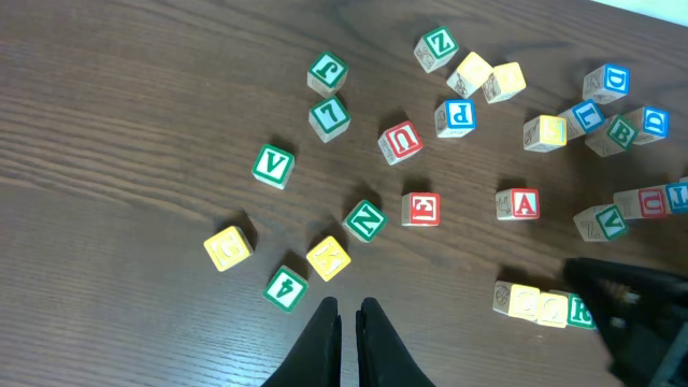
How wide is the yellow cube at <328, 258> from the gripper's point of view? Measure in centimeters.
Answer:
The yellow cube at <328, 258>: about 3.0 centimeters.
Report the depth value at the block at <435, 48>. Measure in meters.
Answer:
0.357 meters from the camera.
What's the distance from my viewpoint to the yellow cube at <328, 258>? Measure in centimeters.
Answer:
31.5 centimeters, roughly.
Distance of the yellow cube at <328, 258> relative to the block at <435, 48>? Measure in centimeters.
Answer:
About 23.7 centimeters, straight-line.
